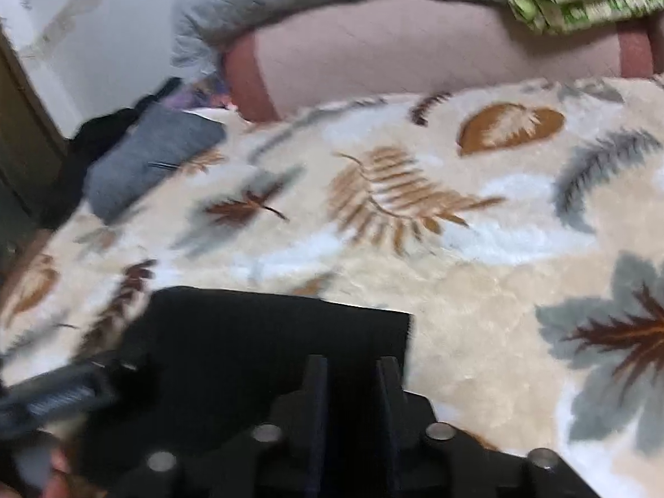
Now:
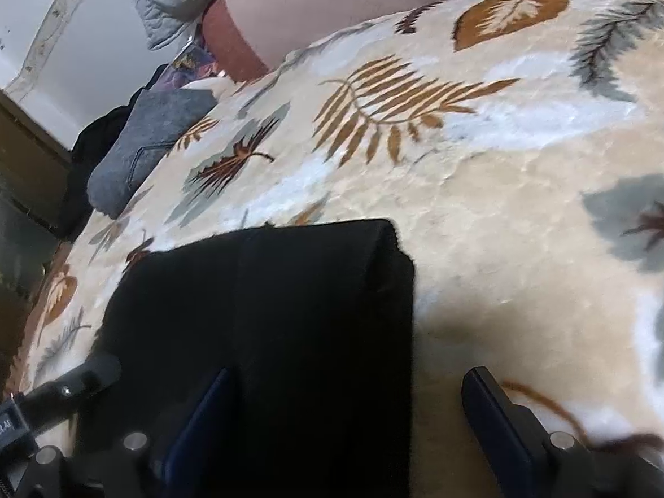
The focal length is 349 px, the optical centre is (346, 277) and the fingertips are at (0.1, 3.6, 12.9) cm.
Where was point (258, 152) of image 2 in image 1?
[270, 207]
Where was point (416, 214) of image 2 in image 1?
[411, 303]
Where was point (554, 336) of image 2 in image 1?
[501, 405]
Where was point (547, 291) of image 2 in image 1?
[500, 374]
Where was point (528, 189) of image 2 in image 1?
[497, 298]
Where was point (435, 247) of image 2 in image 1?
[422, 330]
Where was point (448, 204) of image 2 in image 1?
[436, 299]
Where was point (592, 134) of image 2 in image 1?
[554, 259]
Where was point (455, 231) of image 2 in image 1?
[439, 321]
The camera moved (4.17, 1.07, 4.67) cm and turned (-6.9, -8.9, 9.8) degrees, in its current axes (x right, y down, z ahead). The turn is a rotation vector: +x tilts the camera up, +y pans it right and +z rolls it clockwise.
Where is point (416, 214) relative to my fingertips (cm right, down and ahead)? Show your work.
Match in image 1: (411, 303)
Lens distortion: small
Corrected for the turn = (411, 303) rotated by (6.9, 8.9, -9.8) degrees = (469, 245)
Disparity in x = 469 - 416 = 53 px
Pixels from centre = 469 - 346 = 123 px
Depth = (focal length * move right - pixels from centre * move ahead) / disparity = (349 * 4.17 - 123 * 4.67) / 53 = (1455.33 - 574.41) / 53 = 880.92 / 53 = 16.6 cm
Right of the camera ~ 3.5 cm
Down from the camera ~ -3.1 cm
Offset = (right, down, depth) - fingertips = (3.5, -3.1, 16.6) - (0.1, 3.6, 12.9) = (3.4, -6.7, 3.7) cm
Between the fingers? no
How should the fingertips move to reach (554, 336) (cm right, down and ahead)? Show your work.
Match in image 1: (501, 405)
Lens distortion: too large to triangulate
Estimated depth ~ 11.0 cm
Right of the camera ~ 7.6 cm
Down from the camera ~ 2.1 cm
Offset = (right, down, depth) - fingertips = (7.6, 2.1, 11.0) - (0.1, 3.6, 12.9) = (7.5, -1.5, -1.9) cm
Between the fingers? no
